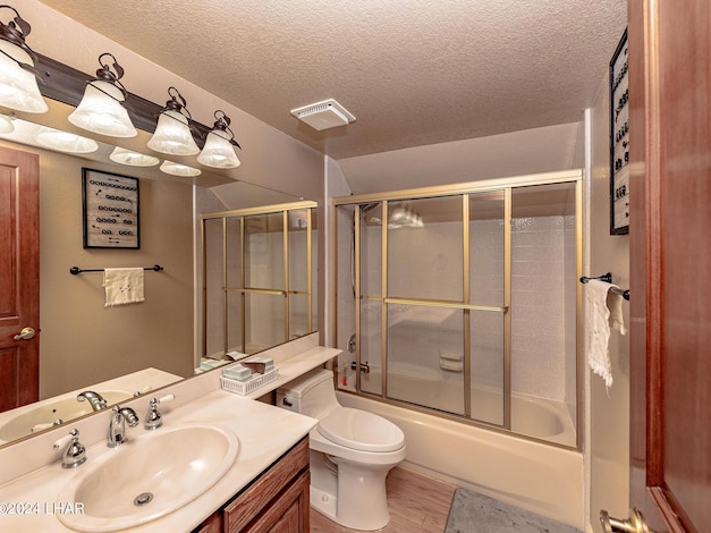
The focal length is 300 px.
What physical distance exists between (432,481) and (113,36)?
2.92 metres

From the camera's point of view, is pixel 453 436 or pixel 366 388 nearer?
pixel 453 436

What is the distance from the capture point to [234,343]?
70.8 inches

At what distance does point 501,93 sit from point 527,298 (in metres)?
1.80

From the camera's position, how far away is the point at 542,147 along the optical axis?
2047mm

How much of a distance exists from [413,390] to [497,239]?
5.11 ft

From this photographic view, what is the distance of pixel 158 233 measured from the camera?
4.61ft

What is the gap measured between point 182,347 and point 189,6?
4.57 ft

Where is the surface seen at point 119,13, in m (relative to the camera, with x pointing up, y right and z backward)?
(0.88, -0.82, -1.06)

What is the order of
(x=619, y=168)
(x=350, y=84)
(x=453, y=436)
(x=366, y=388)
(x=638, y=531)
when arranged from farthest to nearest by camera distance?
(x=366, y=388) > (x=453, y=436) > (x=350, y=84) > (x=619, y=168) > (x=638, y=531)

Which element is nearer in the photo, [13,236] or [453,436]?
[13,236]

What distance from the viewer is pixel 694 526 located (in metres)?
0.39

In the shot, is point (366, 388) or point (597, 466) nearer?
point (597, 466)

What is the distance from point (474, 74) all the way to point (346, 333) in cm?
209

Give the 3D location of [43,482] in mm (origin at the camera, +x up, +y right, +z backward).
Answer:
(-645, -930, -908)

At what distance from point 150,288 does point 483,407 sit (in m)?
2.52

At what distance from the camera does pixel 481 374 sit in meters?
2.71

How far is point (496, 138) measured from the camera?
2.08 m

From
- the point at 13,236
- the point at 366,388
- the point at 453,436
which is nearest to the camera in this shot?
the point at 13,236

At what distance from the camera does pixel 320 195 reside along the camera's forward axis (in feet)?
8.09

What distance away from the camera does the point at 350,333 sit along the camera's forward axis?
2.78 m

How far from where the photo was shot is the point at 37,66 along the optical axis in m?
0.99

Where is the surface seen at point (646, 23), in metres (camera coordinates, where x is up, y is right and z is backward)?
(0.40, 0.48, -0.49)
